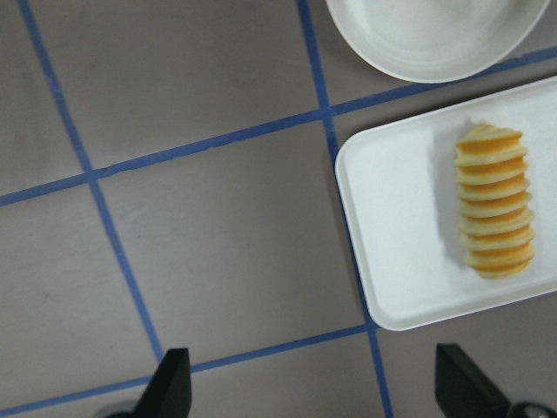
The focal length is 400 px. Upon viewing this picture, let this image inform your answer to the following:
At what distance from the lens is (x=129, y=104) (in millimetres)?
373

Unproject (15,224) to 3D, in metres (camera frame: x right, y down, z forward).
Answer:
(-0.265, 0.015, 0.404)

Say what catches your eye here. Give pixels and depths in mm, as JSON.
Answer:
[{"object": "bread", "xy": [493, 200], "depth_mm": 361}, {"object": "white tray", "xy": [401, 226], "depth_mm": 413}]

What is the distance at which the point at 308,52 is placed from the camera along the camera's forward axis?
365 millimetres

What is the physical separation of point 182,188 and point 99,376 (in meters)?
0.244

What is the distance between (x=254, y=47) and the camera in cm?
36.2

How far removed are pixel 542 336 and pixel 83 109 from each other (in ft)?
1.777

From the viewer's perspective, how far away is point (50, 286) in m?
0.424

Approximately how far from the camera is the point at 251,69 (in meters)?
0.367

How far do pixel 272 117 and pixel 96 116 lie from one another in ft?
0.538

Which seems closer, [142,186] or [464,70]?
[464,70]

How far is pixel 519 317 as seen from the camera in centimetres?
44.9

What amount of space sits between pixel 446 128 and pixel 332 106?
0.363ft

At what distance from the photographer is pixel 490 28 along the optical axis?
0.352 m

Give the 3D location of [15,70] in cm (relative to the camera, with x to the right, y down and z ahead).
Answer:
(-23.9, -12.4, 36.3)

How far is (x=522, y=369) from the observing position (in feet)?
1.542

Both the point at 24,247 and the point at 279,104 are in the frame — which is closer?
the point at 279,104

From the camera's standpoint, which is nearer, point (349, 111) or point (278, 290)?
point (349, 111)
